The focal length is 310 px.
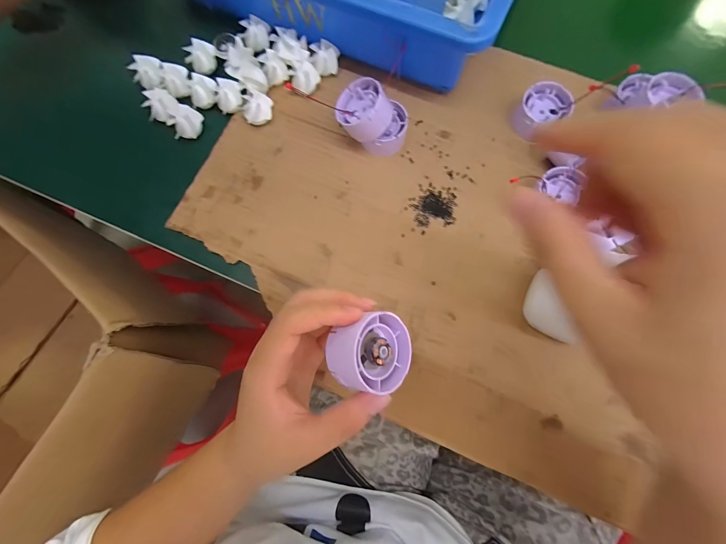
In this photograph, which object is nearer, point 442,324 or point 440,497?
point 442,324

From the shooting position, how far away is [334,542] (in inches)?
11.83

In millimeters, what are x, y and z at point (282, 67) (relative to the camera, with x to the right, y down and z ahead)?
(-83, -211, 318)

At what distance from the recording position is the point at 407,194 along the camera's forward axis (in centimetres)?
30.5

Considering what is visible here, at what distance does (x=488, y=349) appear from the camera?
26.3cm

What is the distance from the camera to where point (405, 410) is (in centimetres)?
27.3

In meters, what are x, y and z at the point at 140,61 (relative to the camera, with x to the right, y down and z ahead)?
(-0.230, -0.218, 0.320)

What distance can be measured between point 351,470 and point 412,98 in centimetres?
42.0

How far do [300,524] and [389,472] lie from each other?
0.371 ft

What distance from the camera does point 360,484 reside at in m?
0.358

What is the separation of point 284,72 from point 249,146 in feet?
0.280

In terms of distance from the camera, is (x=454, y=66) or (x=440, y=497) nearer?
(x=454, y=66)

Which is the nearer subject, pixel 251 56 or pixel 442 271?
pixel 442 271

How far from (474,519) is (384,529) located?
0.130m

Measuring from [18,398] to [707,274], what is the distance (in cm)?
85.5

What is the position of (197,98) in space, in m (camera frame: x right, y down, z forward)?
(-0.173, -0.181, 0.322)

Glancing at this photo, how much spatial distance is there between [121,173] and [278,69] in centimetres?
42.5

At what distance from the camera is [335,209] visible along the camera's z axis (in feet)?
0.995

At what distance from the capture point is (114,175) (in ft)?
1.787

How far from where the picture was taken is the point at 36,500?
26.3cm

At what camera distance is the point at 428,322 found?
0.905ft

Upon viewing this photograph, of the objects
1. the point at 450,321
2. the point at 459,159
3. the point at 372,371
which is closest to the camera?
the point at 372,371

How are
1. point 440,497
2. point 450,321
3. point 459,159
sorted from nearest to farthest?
point 450,321 → point 459,159 → point 440,497
